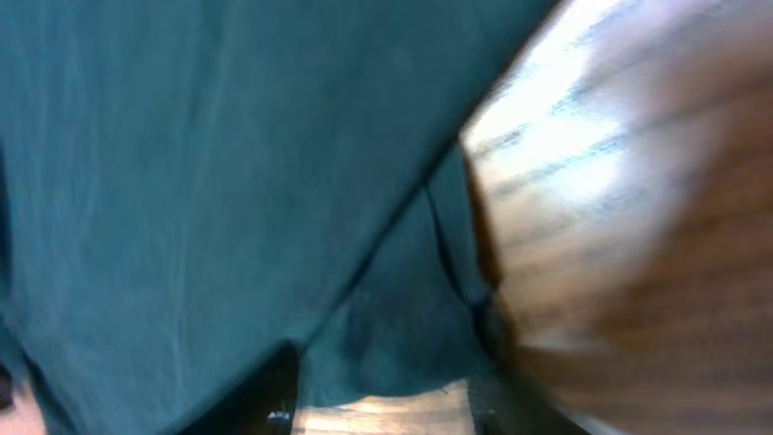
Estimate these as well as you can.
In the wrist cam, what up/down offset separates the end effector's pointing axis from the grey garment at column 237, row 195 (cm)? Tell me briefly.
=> Should be 2.3 centimeters up.
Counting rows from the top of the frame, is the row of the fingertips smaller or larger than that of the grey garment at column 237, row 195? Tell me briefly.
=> The row number is larger for the fingertips.
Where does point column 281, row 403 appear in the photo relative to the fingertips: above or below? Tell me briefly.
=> In the photo, point column 281, row 403 is below the fingertips.
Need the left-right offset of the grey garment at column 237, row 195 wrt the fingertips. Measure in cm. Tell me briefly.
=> 4.9 centimeters left or so.
